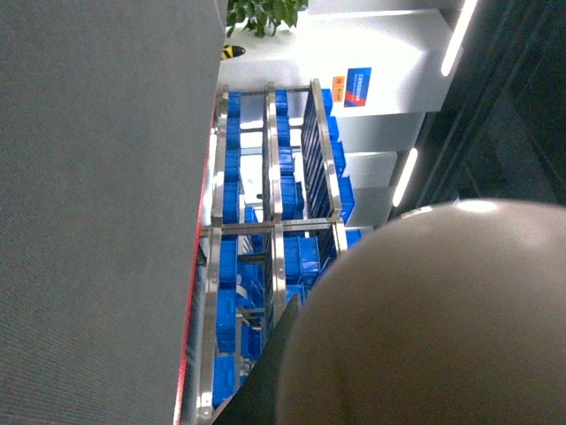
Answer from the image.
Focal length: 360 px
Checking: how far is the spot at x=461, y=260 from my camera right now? The depth is 3 in.
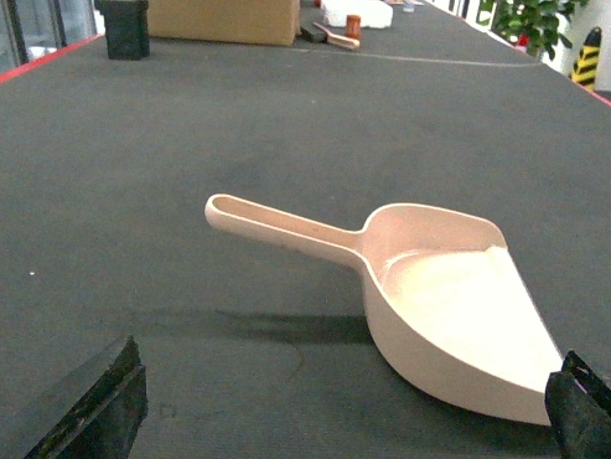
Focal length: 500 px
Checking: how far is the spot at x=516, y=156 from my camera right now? The depth is 31 in.
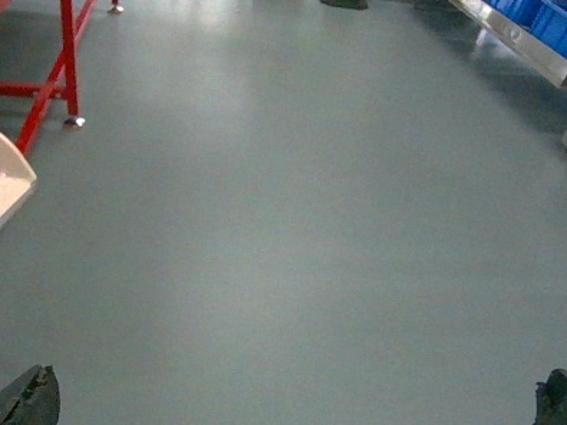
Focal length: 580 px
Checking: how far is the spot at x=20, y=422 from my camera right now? The depth is 3 in.
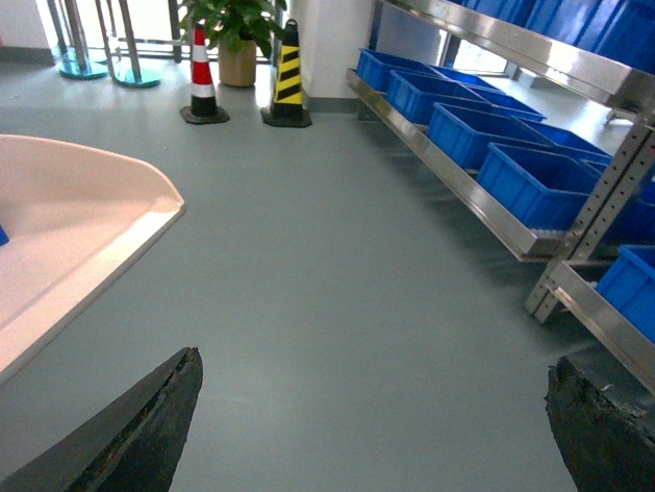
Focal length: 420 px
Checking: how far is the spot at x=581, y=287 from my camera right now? The depth is 49 in.
